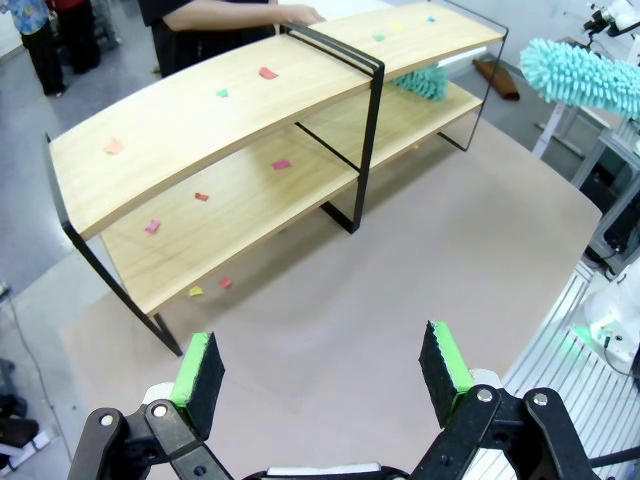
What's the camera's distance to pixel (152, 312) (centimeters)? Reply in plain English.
I'd estimate 44.4 cm.
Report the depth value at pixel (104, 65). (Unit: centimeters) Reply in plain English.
Pixel (104, 65) sits about 266.4 cm away.
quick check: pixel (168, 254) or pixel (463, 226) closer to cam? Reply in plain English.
I'd say pixel (168, 254).
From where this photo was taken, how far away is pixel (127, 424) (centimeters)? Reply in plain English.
The depth is 8.4 cm.
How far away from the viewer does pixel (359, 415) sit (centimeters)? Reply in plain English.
Roughly 52.2 cm.
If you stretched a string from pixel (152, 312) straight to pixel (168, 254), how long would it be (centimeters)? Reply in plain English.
approx 8.9 cm
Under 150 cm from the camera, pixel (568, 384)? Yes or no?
Yes.
